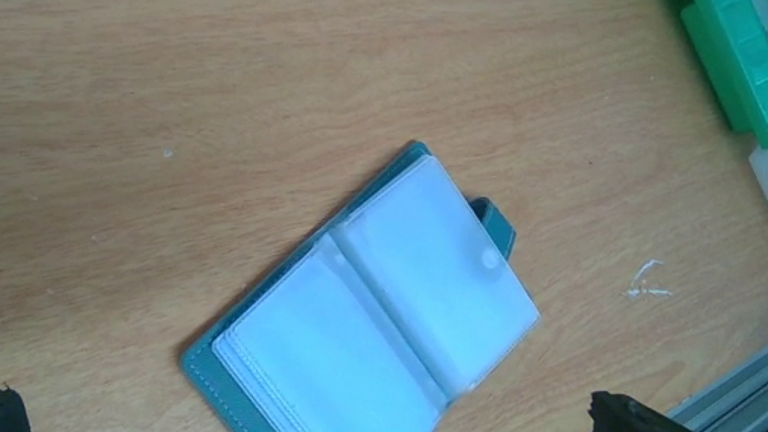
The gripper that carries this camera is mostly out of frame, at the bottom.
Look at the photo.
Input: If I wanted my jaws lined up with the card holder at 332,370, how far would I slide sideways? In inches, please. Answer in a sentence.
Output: The lateral move that lines the hand up with the card holder at 332,370 is 0.4 in to the right.
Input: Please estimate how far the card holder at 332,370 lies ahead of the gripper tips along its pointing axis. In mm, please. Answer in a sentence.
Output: Ignoring sideways offset, the card holder at 332,370 is ahead of the fingertips along the gripper's axis by 117 mm.
